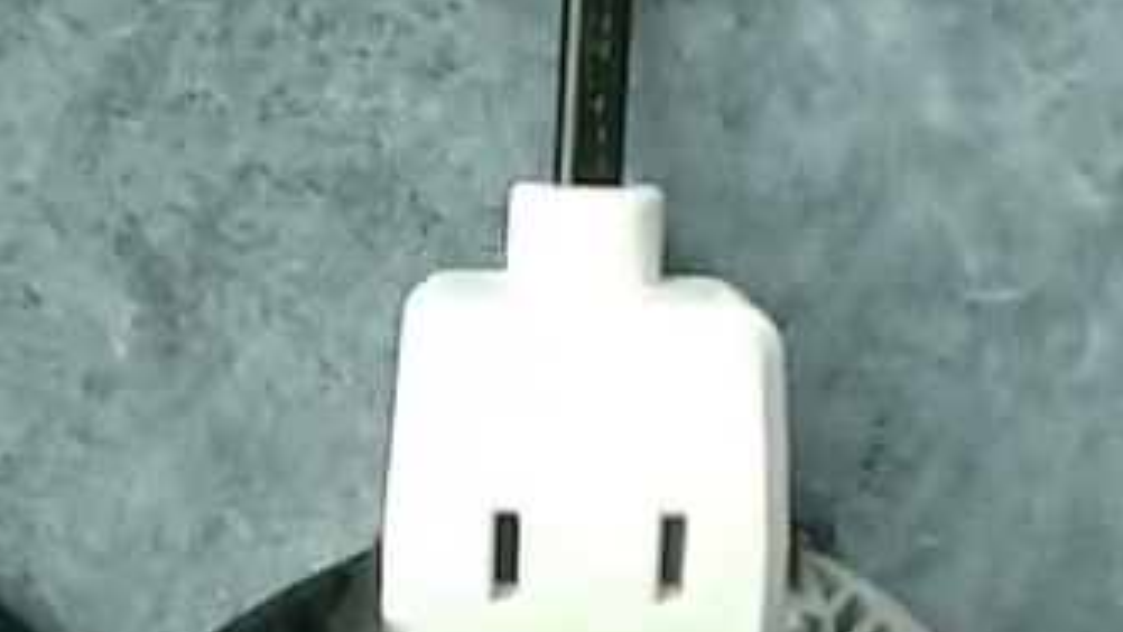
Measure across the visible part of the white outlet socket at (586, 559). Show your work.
Actual size ≈ 3.0 cm
Edges: (381, 556), (784, 562)
Apparent size = √((784 − 381)² + (562 − 556)²) = 403 px
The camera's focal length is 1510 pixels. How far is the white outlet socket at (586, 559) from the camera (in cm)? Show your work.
Depth = focal length × actual size ÷ apparent size = 1510 × 3.0 ÷ 403 = 11.2 cm
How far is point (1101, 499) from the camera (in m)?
0.126
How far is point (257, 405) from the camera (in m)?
0.134
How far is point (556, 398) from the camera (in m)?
0.111
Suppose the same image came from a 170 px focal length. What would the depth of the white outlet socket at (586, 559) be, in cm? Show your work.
Depth = focal length × actual size ÷ apparent size = 170 × 3.0 ÷ 403 = 1.3 cm
